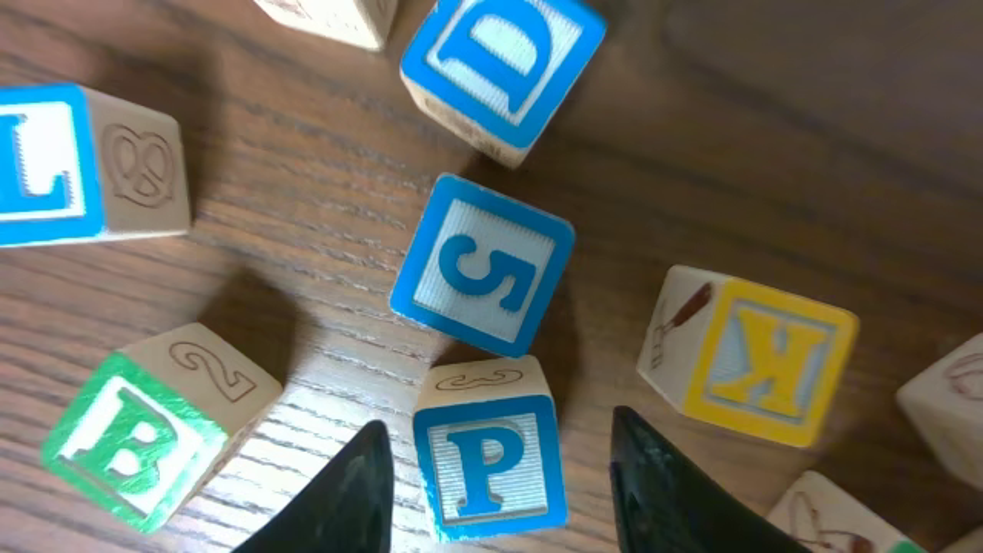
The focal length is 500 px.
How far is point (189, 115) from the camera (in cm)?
12.7
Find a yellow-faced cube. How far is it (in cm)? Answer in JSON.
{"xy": [745, 352], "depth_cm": 10.2}
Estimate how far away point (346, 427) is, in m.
0.14
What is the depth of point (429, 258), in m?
0.10
